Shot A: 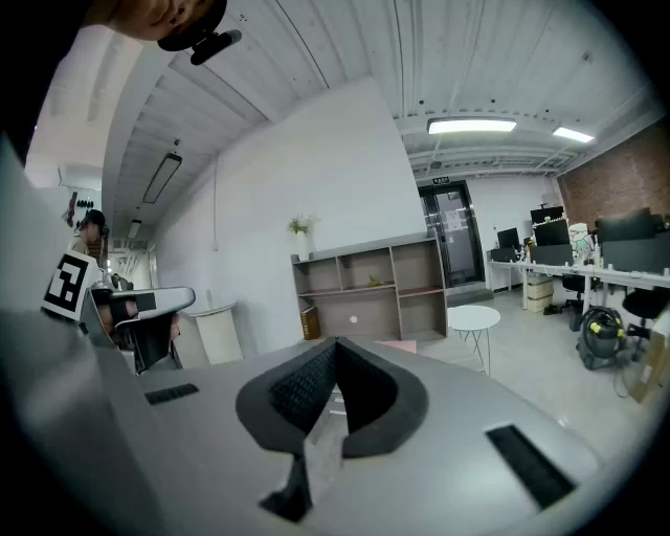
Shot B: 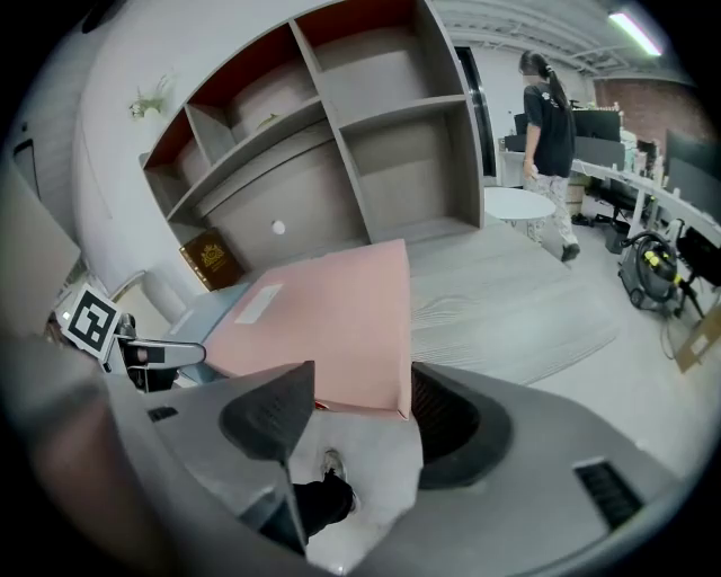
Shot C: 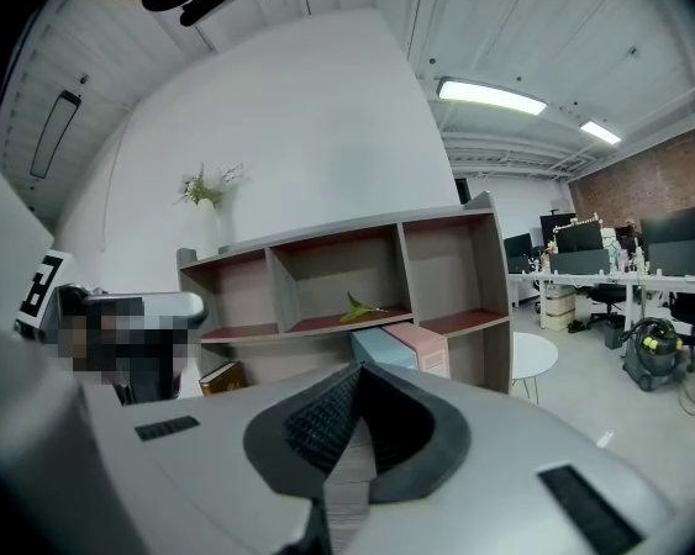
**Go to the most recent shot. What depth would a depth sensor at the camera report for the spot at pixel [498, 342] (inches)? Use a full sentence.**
The spot at pixel [498, 342] lies at roughly 16.6 inches from the camera.

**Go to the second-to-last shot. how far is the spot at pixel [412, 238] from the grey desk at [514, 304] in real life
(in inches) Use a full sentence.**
Taking depth into account, the grey desk at [514, 304] and the spot at pixel [412, 238] are 10.5 inches apart.

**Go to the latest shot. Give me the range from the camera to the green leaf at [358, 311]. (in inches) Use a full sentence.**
The depth of the green leaf at [358, 311] is 17.9 inches.

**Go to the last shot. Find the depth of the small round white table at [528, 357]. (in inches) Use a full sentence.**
The small round white table at [528, 357] is at a depth of 23.0 inches.

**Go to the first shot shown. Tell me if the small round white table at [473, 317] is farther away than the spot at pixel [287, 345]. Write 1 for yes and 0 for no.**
0

